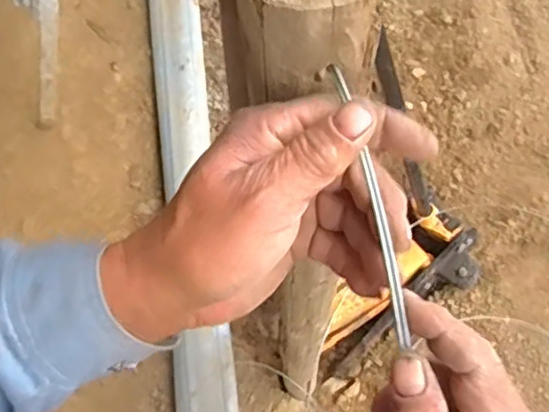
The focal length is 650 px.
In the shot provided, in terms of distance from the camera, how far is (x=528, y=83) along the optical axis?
196.9 cm

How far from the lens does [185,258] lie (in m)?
0.278

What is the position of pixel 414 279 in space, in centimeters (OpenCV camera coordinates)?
(35.0, 18.5, 161.7)

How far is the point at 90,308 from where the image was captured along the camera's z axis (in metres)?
0.294

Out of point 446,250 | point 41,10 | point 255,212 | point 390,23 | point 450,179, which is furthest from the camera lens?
point 390,23

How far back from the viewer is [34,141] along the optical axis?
6.078 ft

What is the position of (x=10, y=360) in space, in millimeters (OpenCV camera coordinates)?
(-123, 72, 308)

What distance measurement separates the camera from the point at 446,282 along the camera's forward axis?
5.522 feet

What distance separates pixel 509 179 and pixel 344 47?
168.8cm

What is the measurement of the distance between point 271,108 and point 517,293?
1586 millimetres

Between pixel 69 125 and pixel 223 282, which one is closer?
pixel 223 282

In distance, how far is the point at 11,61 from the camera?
1.915m

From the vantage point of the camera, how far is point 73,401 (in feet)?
5.053

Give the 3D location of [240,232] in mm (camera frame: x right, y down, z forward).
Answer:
(-14, 11, 272)

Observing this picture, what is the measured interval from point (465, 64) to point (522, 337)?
81.8 cm

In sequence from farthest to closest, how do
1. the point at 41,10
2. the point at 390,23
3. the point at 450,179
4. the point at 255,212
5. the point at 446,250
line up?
1. the point at 390,23
2. the point at 450,179
3. the point at 446,250
4. the point at 41,10
5. the point at 255,212

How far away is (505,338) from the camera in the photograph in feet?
5.513

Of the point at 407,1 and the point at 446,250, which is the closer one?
the point at 446,250

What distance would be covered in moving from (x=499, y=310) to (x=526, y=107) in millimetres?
648

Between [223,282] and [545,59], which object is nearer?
[223,282]

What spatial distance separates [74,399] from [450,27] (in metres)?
1.491

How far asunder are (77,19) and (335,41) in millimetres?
1921

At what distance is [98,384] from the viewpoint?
61.44 inches
